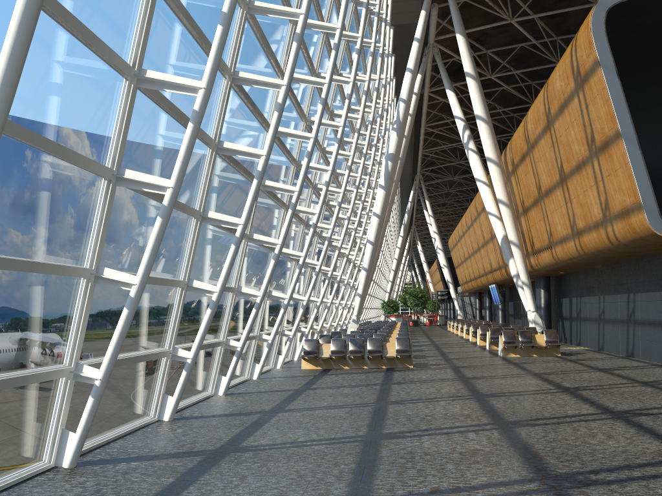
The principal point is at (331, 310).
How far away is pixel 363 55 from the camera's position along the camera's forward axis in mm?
20241

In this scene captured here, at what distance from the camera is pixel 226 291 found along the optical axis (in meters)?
11.1

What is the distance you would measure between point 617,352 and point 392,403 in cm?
1217

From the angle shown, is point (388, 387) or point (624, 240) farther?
point (624, 240)

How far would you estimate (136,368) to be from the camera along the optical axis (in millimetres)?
8125

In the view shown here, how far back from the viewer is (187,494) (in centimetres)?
531

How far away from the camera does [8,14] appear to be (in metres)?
4.45

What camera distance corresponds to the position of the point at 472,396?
10.7 meters

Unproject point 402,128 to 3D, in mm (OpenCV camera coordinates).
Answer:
(2810, -7125, 22416)

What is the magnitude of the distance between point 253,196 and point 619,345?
14873 mm

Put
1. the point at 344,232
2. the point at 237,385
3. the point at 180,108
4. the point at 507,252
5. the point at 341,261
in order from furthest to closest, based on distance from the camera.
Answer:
1. the point at 341,261
2. the point at 507,252
3. the point at 344,232
4. the point at 237,385
5. the point at 180,108

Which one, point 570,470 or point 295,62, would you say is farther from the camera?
point 295,62

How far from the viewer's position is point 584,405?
9.43 m

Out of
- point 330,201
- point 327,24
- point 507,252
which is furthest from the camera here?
point 507,252

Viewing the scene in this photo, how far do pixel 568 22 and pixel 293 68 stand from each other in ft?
99.2

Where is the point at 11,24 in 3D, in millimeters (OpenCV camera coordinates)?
(-1958, -1754, 3497)

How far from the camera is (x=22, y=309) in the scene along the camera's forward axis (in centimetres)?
541

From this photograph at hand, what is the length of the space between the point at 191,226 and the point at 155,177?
263cm

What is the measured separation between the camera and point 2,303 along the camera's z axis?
202 inches

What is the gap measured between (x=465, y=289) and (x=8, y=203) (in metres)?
46.8

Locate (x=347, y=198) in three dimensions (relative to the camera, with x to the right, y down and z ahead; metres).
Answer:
(0.70, -4.75, 24.30)

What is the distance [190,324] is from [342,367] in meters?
7.47
